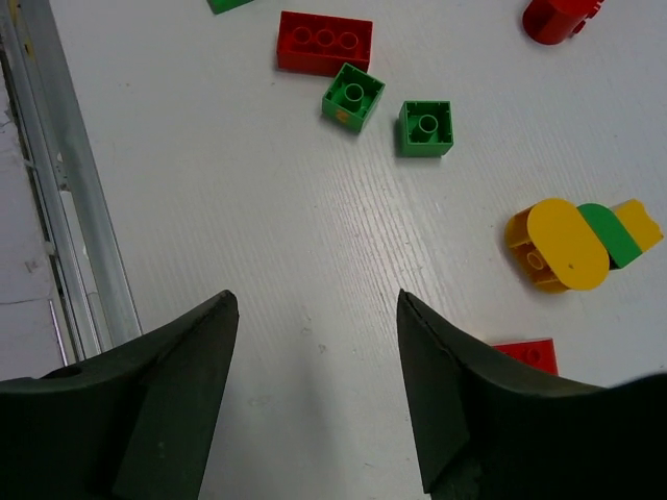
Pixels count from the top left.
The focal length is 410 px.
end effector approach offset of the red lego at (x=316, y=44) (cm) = 20.7
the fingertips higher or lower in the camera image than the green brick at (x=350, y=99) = lower
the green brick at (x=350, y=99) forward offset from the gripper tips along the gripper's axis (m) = 0.171
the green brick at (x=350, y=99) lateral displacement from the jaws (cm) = 1.6 right
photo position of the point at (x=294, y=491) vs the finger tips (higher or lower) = lower
